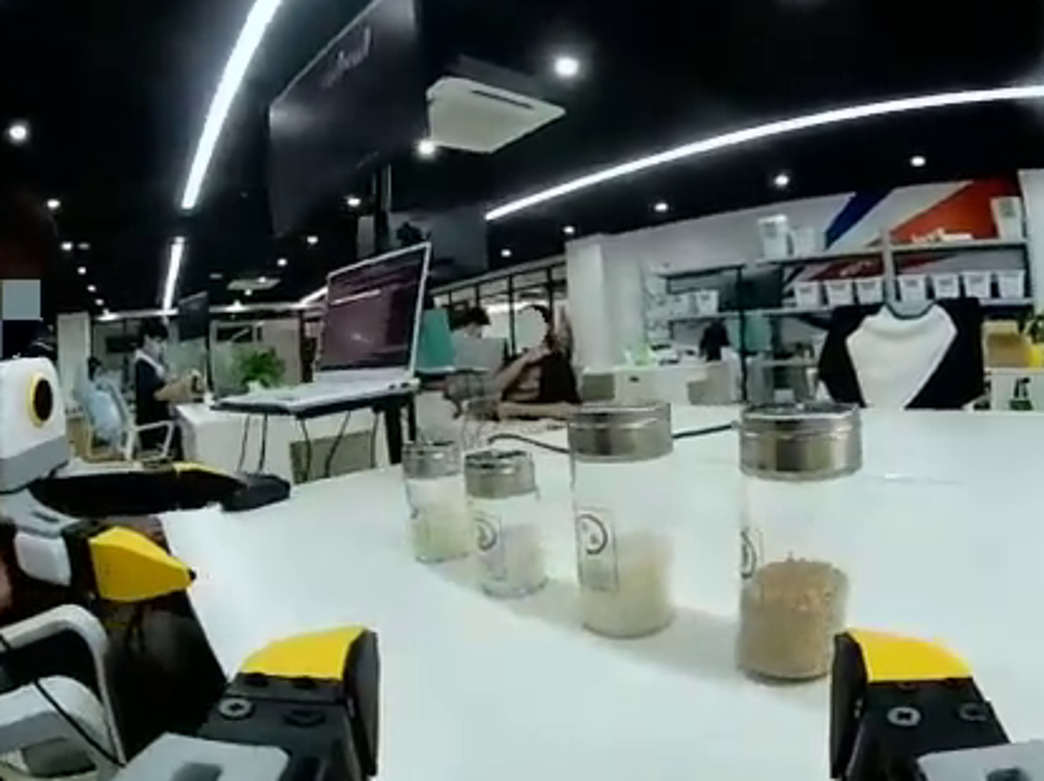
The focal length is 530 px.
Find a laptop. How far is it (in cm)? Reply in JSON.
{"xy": [371, 298], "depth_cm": 94.8}
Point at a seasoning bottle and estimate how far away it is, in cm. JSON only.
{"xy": [500, 477], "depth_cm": 32.0}
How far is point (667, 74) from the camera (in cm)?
339.9
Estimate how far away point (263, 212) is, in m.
4.54
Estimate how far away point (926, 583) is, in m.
0.28
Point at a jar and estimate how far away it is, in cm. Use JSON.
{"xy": [619, 439], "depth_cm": 25.9}
